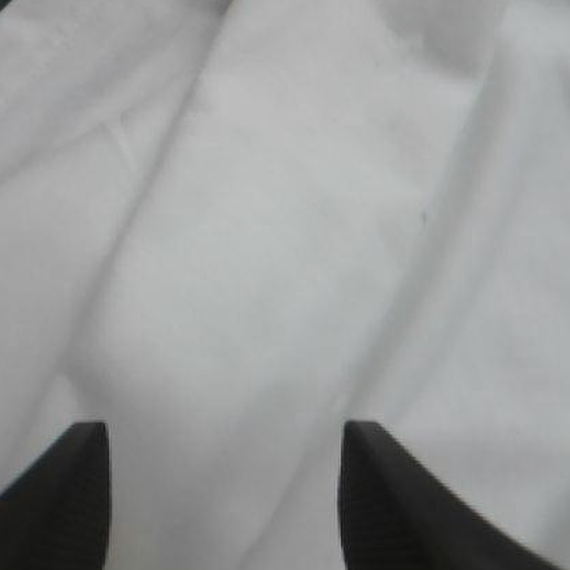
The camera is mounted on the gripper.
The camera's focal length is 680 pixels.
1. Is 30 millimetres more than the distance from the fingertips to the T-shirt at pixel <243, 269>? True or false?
False
